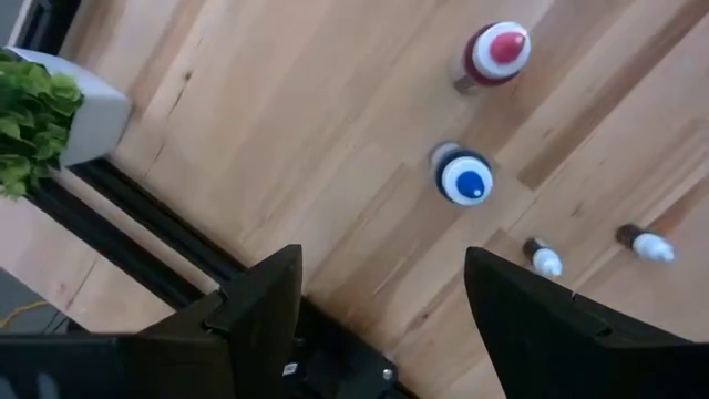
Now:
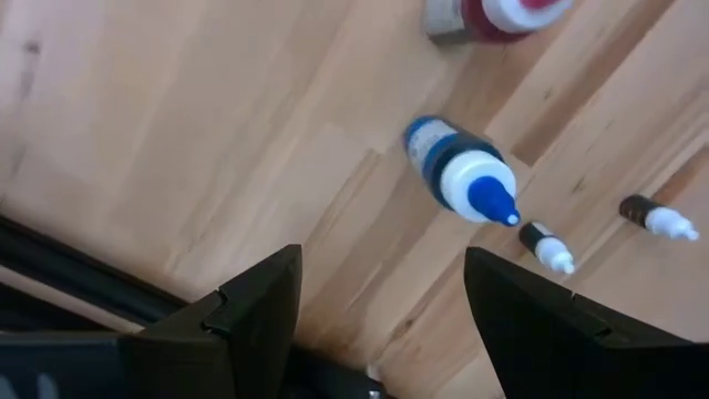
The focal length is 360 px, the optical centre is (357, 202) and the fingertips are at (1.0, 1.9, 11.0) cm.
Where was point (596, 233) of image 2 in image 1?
[595, 255]
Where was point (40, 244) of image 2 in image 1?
[156, 207]
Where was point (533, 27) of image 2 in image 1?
[505, 75]
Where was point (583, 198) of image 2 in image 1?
[581, 223]
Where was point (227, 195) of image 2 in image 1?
[292, 188]
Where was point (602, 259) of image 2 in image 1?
[601, 280]
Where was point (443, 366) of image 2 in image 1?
[453, 362]
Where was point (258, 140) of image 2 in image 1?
[319, 149]
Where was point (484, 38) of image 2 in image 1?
[478, 83]
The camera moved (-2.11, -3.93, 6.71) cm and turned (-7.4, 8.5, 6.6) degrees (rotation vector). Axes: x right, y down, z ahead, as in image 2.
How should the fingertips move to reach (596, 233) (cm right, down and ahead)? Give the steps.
Same point in image 1: (595, 255)
Lens distortion: small
Without the rotation = (595, 255) rotated by (7.4, -8.5, -6.6) degrees = (525, 183)
Disparity in x = 525 - 596 = -71 px
Pixels from centre = 525 - 357 = 168 px
Depth = (focal length * move right - pixels from centre * move ahead) / disparity = (360 * (-2.11) - 168 * 6.71) / (-71) = (-759.6 - 1127.28) / (-71) = -1886.88 / (-71) = 26.6 cm
Right of the camera ≈ 17.9 cm
Down from the camera ≈ 2.3 cm
From the fingertips = (right, down, depth) - fingertips = (17.9, 2.3, 26.6) - (1.0, 1.9, 11.0) = (16.9, 0.4, 15.6) cm
Between the fingers? no
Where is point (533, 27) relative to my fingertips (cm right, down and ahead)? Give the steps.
Same point in image 1: (505, 75)
Lens distortion: small
Without the rotation = (505, 75) rotated by (7.4, -8.5, -6.6) degrees = (434, 14)
Disparity in x = 434 - 533 = -99 px
Pixels from centre = 434 - 357 = 77 px
Depth = (focal length * move right - pixels from centre * move ahead) / disparity = (360 * (-2.11) - 77 * 6.71) / (-99) = (-759.6 - 516.67) / (-99) = -1276.27 / (-99) = 12.9 cm
Right of the camera ≈ 6.4 cm
Down from the camera ≈ -6.4 cm
From the fingertips = (right, down, depth) - fingertips = (6.4, -6.4, 12.9) - (1.0, 1.9, 11.0) = (5.4, -8.3, 1.9) cm
Between the fingers? no
